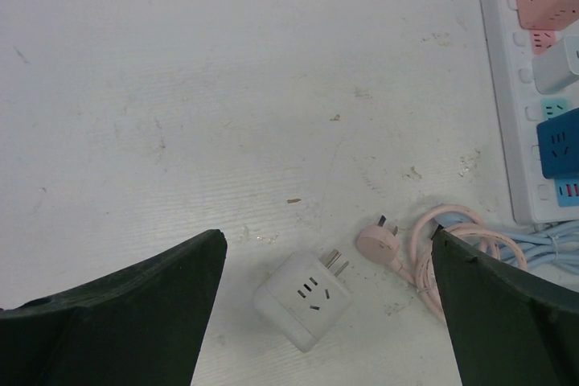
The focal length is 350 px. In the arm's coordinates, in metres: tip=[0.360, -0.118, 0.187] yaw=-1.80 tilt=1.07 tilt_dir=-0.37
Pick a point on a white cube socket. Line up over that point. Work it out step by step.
White cube socket: at (562, 64)
Where the gripper would land: (288, 246)
Offset right in the picture ≈ 0.251 m
Offset up in the picture ≈ 0.177 m
Picture right, in the arm's axes = (cos(yaw), sin(yaw)) = (cos(-1.80), sin(-1.80)) = (-0.227, -0.974)
Picture up, in the arm's axes = (-sin(yaw), cos(yaw)) = (0.974, -0.227)
Move = offset right · picture right + offset up · picture up = 0.251 · (-0.227, -0.974) + 0.177 · (0.974, -0.227) = (0.115, -0.285) m
Target = tip + move = (0.360, -0.118) + (0.115, -0.285) = (0.475, -0.403) m
Distance to move = √(0.115² + (-0.285)²) = 0.307 m
Already lined up (within 0.02 m)? 0.307 ≥ 0.02, so no
